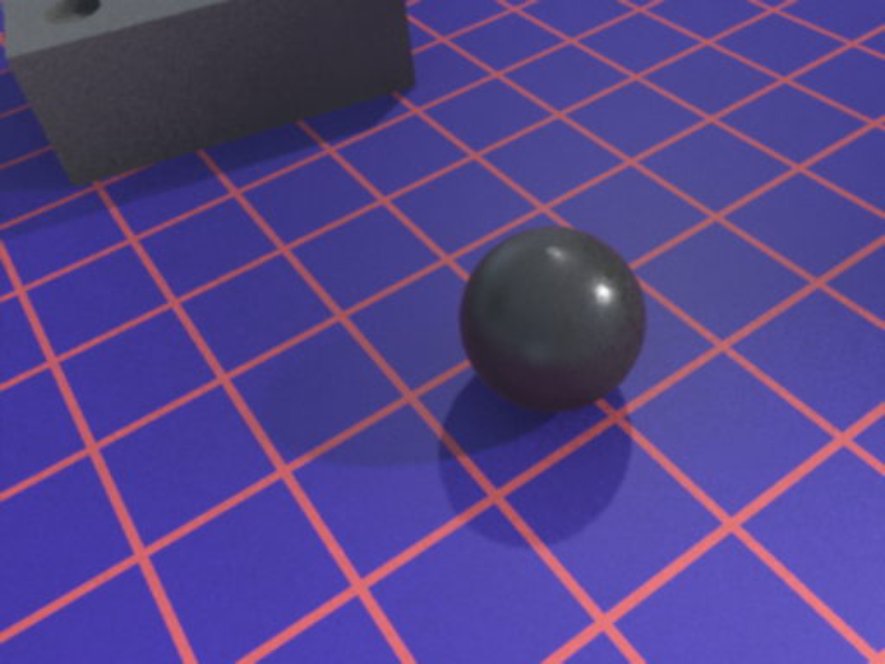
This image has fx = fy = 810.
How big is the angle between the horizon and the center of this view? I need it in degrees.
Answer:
47°
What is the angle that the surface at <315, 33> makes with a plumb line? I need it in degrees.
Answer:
0°
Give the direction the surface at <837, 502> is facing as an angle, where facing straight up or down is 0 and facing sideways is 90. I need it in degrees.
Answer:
0°
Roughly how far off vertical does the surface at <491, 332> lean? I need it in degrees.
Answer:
28°
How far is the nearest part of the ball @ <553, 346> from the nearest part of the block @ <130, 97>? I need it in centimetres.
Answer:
16.4 cm
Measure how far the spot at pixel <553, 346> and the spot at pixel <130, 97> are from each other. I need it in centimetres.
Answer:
23.4 cm
